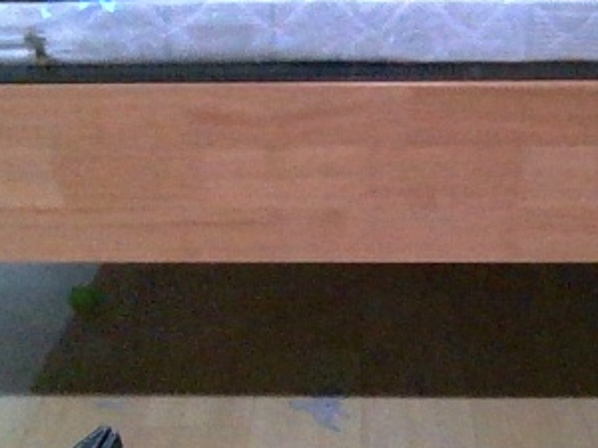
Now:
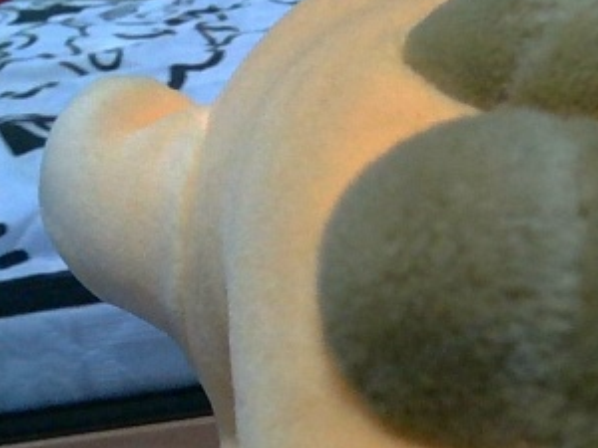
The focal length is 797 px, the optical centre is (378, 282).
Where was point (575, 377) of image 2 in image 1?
moved
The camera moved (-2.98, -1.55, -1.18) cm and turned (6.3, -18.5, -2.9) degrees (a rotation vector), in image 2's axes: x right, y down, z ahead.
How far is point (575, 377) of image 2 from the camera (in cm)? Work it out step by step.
Same point in image 1: it moved, so can't triangulate
Estimated depth ~ 5.4 cm
